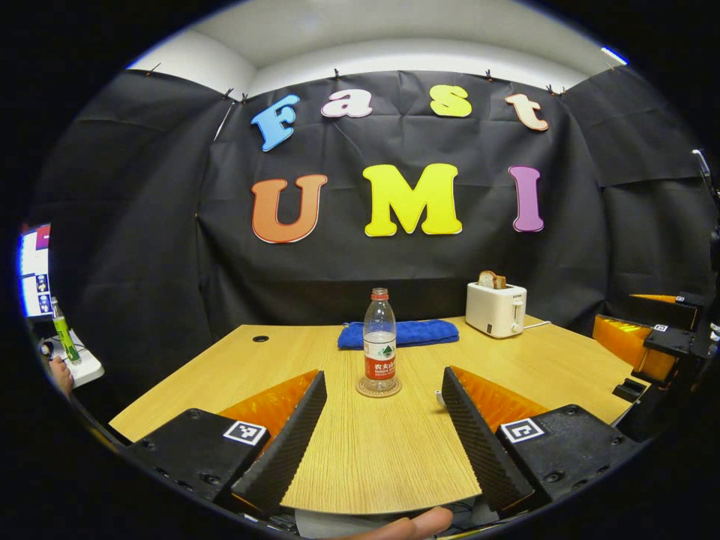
Depth to the white toaster at (x=496, y=308), please. (in cm) Just the number.
56.3
Tell me which of the wooden table at (x=389, y=450) and the round coaster at (x=379, y=389) is more distant from the lens.
round coaster
Depth reading at point (x=325, y=354) (cm)? Just the number.
56.9
How far away does point (x=286, y=135) sit from the point where this was shot (cm)? Just the number.
83.0
